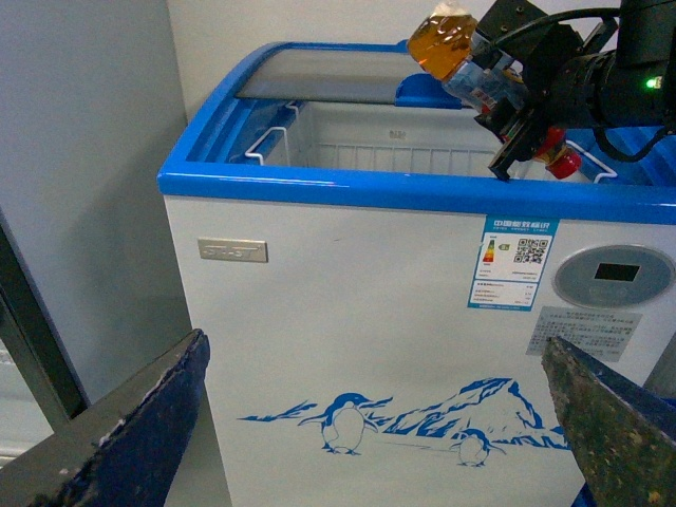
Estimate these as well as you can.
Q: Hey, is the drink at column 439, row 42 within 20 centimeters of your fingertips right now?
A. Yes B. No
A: B. No
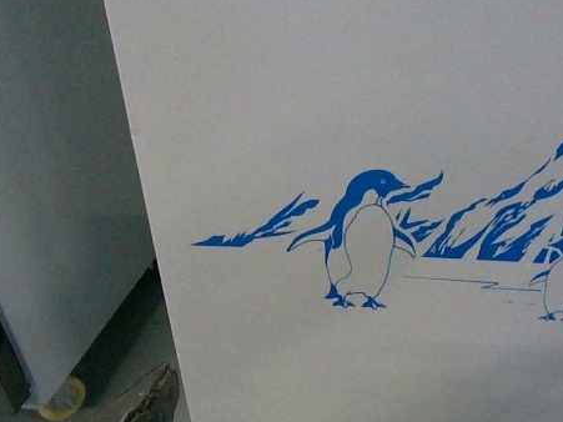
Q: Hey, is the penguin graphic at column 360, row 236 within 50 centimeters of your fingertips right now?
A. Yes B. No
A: A. Yes
